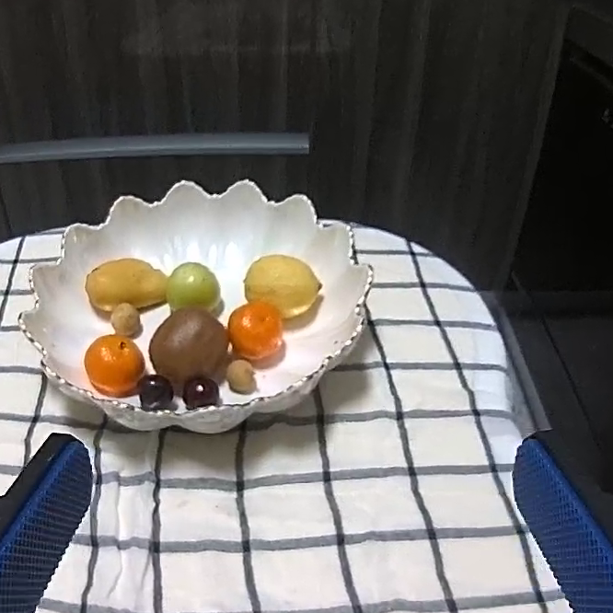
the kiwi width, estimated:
60 mm
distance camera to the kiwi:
416 mm
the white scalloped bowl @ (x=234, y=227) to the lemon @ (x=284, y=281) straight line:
120 mm
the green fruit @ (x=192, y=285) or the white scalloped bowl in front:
the green fruit
